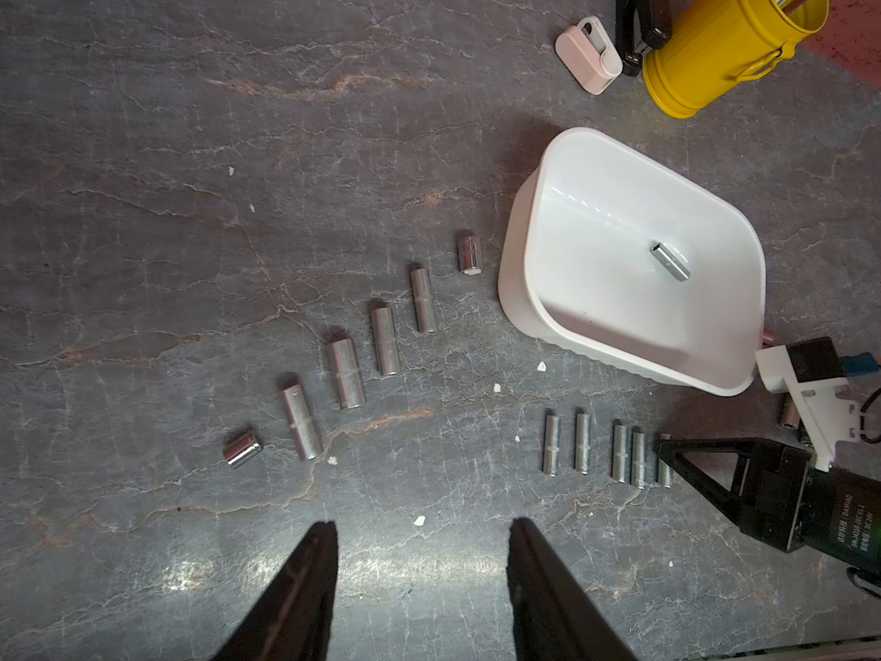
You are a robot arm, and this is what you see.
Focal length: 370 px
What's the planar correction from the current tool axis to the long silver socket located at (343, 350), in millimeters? The gripper should go 56 mm to the left and 44 mm down.
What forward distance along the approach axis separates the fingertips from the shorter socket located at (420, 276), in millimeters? 218 mm ahead.
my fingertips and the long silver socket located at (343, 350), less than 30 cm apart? yes
